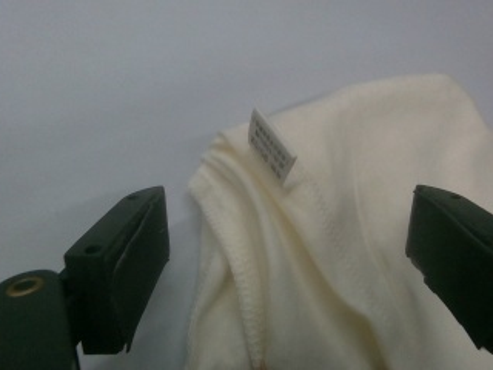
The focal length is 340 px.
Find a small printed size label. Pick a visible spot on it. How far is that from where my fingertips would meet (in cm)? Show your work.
Where the fingertips would meet: at (282, 207), depth: about 11.4 cm
Small printed size label: at (264, 139), depth: about 9.7 cm
Ahead = object depth - fingertip depth = 9.7 - 11.4 = -1.7 cm
Right of the fingertips: about -0.7 cm
Down from the fingertips: about -2.1 cm
Straight-line distance = sqrt(ahead^2 + right^2 + down^2) = sqrt((-1.7)^2 + (-0.7)^2 + (-2.1)^2) = 2.8 cm
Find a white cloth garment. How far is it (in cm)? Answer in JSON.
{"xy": [316, 301], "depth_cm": 8.4}
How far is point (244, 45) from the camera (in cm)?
16.2
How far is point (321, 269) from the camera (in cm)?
8.8
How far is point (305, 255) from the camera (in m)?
0.090
